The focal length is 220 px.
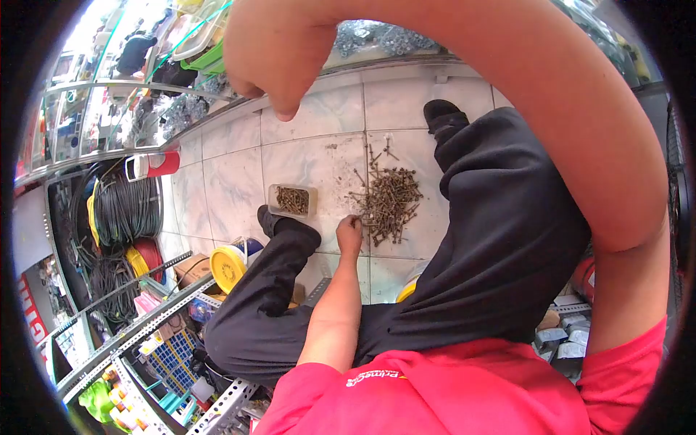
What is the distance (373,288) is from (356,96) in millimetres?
645

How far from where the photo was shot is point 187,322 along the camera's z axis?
0.62 meters

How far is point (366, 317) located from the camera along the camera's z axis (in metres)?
0.45

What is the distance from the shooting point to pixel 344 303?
0.40 meters

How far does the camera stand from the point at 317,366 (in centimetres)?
25.3

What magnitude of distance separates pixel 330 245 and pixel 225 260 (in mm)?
411

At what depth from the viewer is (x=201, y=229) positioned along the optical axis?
3.245ft

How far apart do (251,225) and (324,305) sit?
0.61m

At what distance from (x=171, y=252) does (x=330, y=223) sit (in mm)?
1323

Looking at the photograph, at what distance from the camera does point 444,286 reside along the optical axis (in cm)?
24.7

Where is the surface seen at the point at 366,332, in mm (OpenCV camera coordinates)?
(23, 219, 397)

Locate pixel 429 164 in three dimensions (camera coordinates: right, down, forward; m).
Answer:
(0.217, -0.164, 0.606)

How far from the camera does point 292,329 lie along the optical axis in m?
0.37

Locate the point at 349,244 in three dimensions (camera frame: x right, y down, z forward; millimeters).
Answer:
(-14, 63, 595)

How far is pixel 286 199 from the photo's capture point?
731 millimetres

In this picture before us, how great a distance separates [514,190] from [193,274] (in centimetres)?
114.8

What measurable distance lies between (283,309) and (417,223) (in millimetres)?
452

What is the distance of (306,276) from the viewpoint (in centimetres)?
88.0
